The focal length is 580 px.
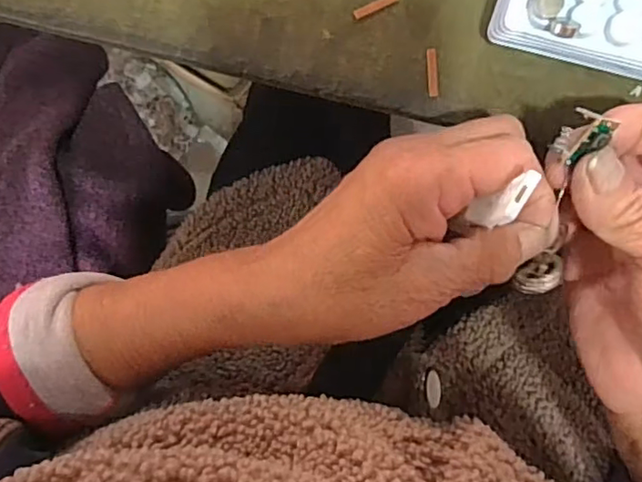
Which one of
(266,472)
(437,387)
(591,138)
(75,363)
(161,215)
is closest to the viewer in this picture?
(266,472)

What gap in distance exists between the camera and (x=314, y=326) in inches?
8.98

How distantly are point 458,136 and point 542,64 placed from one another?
8.0cm

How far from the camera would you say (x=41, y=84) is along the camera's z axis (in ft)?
1.768

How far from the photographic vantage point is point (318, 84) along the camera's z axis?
29.3 centimetres

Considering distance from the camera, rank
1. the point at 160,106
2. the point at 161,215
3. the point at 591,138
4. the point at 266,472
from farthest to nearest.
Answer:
the point at 160,106
the point at 161,215
the point at 591,138
the point at 266,472

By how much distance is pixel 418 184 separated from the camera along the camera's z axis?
0.214m

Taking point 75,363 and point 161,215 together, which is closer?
point 75,363

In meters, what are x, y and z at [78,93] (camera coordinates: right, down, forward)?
(-0.234, -0.142, 0.554)

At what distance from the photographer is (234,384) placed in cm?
33.5

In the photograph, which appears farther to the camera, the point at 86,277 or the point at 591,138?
the point at 86,277

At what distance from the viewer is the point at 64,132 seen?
1.629ft

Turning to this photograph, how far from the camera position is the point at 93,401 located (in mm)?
264

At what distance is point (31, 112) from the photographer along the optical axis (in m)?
0.505

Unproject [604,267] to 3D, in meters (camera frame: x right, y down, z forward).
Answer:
(0.122, 0.012, 0.262)

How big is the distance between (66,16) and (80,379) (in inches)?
7.27

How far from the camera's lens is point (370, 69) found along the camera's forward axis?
0.292 metres

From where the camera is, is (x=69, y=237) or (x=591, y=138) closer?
(x=591, y=138)

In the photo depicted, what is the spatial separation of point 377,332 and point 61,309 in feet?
0.495

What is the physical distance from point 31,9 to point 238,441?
0.800ft

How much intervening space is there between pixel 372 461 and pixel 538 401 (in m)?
0.197

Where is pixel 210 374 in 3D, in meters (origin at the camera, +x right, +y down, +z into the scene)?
(-0.067, 0.082, 0.346)

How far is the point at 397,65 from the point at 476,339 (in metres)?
0.172
